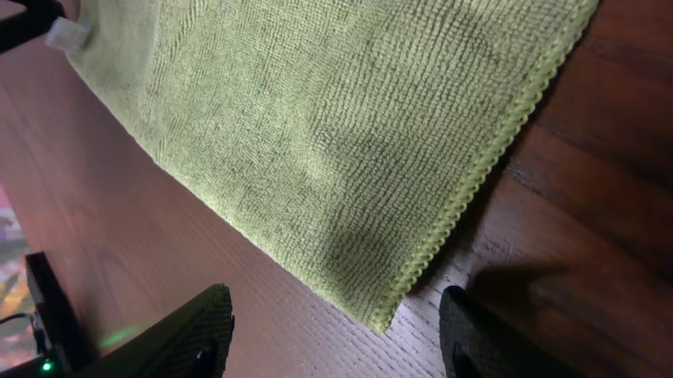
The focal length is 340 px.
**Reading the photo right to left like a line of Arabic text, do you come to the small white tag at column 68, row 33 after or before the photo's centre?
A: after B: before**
A

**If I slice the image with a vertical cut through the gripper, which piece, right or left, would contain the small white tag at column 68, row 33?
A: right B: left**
B

